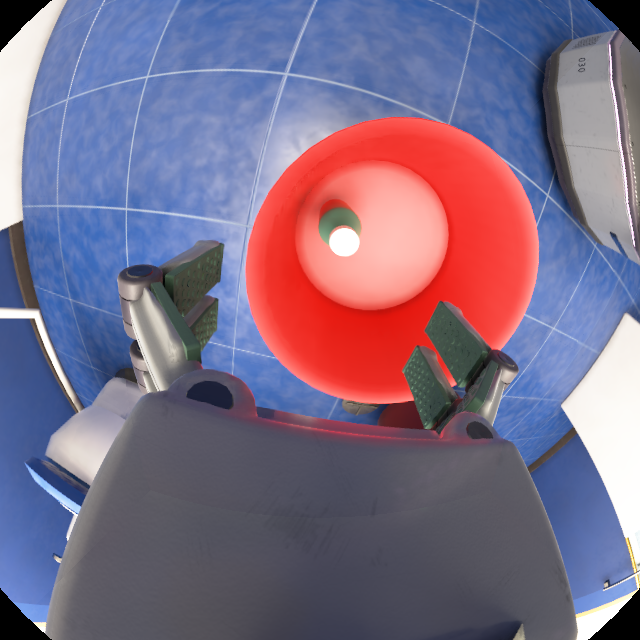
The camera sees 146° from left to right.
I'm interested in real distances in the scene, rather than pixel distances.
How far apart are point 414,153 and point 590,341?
1.126m

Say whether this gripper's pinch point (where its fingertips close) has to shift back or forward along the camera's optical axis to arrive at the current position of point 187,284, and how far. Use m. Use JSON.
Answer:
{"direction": "back", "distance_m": 0.047}

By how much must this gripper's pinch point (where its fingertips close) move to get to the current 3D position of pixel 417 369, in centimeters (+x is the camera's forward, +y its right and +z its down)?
(0.1, 5.1, 3.0)

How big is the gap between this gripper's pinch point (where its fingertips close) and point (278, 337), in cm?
19.1

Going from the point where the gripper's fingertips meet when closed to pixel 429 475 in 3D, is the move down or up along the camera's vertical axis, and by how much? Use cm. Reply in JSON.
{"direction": "down", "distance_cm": 2.8}

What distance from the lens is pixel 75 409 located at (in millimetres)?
832

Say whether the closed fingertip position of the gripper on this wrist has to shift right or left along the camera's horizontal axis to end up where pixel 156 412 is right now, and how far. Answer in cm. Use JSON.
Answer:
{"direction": "left", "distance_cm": 2.7}

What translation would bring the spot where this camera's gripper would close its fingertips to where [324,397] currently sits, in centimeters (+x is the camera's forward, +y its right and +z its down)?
(59.6, 1.1, 23.3)

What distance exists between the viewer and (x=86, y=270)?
19.70 inches

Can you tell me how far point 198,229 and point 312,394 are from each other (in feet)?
1.758

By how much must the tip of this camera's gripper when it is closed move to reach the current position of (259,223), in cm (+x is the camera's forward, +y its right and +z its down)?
(9.8, -6.1, -9.1)

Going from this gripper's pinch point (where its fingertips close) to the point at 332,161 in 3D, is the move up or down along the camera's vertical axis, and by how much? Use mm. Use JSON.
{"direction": "up", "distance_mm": 190}

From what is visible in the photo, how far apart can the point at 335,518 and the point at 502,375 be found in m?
0.087

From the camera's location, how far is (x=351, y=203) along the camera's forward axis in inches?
17.14

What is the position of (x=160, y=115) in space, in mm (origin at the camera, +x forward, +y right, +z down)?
(321, -329, -422)

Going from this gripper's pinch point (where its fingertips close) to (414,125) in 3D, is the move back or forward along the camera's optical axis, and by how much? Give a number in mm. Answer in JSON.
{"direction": "forward", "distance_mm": 44}

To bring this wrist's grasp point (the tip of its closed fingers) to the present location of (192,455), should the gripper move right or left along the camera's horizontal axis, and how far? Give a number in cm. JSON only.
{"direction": "left", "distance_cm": 1.9}

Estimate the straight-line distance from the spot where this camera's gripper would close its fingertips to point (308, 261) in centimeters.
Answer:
38.7

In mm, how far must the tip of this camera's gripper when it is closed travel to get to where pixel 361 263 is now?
396

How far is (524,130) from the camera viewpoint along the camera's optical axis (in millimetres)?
309
